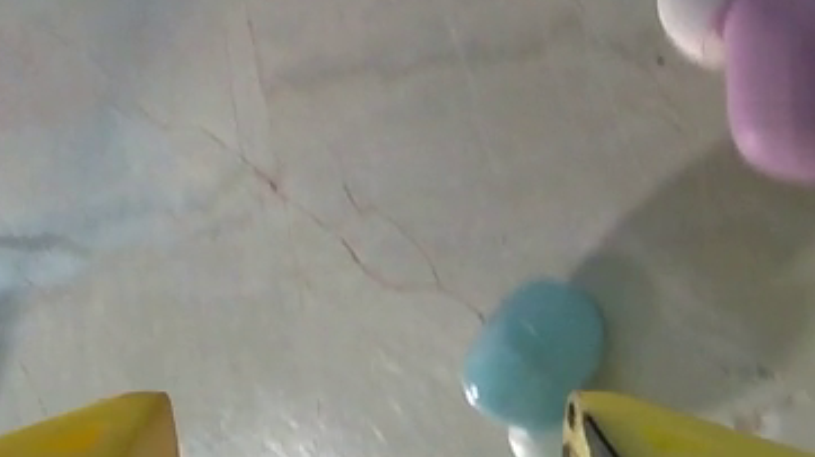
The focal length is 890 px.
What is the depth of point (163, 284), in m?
0.197
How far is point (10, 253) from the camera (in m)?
0.256
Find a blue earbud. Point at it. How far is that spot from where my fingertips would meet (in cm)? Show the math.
Where the fingertips would meet: pixel (368, 438), depth ≈ 9.3 cm
Blue earbud: pixel (534, 354), depth ≈ 11.2 cm
Forward = object depth - fingertip depth = 11.2 - 9.3 = 1.9 cm
Right of the fingertips ≈ 2.1 cm
Down from the fingertips ≈ -0.3 cm
Distance = √(forward² + right² + down²) = √(1.9² + 2.1² + (-0.3)²) = 2.8 cm
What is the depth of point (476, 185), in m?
0.130
